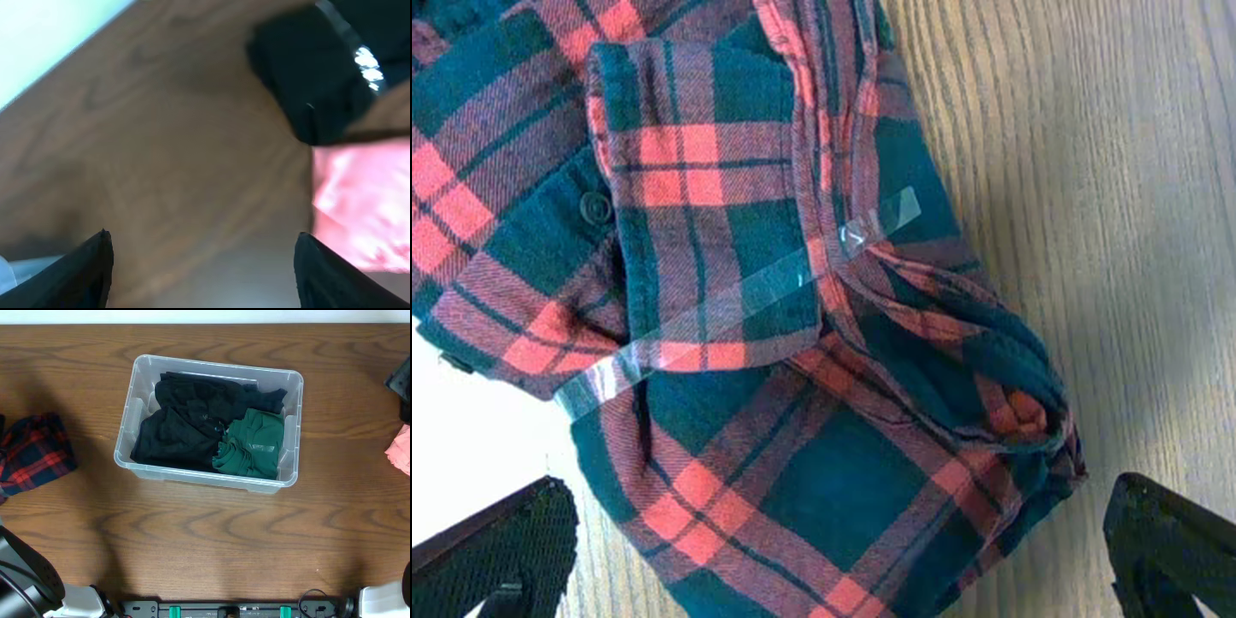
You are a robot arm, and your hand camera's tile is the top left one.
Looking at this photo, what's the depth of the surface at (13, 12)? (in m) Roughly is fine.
0.33 m
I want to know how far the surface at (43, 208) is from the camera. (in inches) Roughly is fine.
15 in
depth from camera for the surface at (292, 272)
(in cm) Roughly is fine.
29 cm
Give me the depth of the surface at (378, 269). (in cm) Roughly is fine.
26 cm
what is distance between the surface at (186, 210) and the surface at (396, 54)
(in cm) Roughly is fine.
27 cm
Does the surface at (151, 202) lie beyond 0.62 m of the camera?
no
